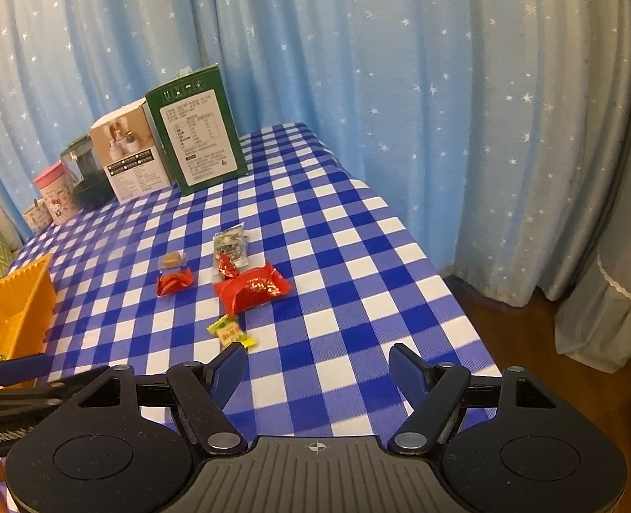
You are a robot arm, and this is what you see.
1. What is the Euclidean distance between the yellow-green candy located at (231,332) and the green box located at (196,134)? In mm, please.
~355 mm
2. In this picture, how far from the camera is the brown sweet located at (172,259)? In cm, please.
~38.1 cm
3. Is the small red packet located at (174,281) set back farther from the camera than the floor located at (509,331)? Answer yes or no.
no
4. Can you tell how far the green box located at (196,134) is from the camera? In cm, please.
~47.3 cm
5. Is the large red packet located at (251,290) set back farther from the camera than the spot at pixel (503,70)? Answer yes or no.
no
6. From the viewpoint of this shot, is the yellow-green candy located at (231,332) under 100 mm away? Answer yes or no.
no
